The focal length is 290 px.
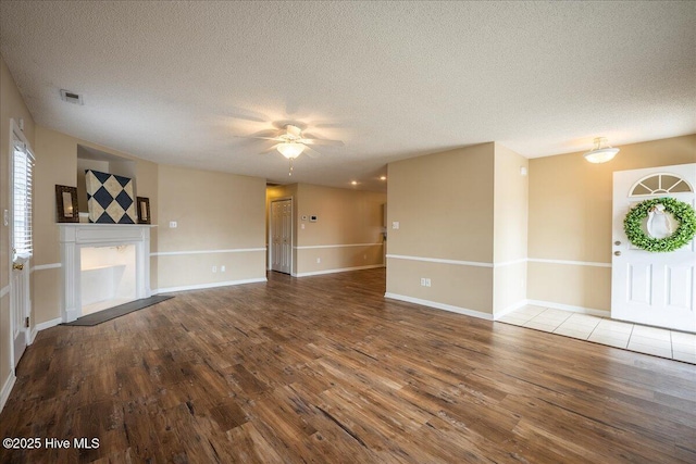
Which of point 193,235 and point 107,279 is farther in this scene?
point 193,235

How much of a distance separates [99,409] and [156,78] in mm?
2498

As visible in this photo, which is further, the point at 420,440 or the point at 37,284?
the point at 37,284

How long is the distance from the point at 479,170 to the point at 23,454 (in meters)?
4.95

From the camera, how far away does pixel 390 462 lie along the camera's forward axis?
1578mm

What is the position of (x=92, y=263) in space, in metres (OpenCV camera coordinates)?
(-4.35, 0.54, 4.96)

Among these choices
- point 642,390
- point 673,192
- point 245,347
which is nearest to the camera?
point 642,390

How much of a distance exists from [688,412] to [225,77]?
418cm

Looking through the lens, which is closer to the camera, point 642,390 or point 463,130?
point 642,390

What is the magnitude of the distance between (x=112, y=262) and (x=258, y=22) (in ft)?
17.4

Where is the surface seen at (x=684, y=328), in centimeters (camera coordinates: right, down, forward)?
(414, 119, 358)

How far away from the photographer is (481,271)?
415 centimetres

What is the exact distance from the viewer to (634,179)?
12.9ft

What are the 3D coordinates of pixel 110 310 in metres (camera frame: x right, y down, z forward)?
(-3.57, 1.18, 4.38)

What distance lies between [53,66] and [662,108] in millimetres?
5329

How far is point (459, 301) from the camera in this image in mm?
4383

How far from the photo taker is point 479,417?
1.96 metres

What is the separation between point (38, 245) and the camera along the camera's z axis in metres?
3.48

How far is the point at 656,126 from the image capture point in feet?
11.0

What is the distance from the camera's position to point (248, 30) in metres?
1.80

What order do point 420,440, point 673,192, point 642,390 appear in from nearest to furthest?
point 420,440 < point 642,390 < point 673,192

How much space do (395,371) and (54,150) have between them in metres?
4.84

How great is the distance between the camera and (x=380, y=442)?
1.72 metres
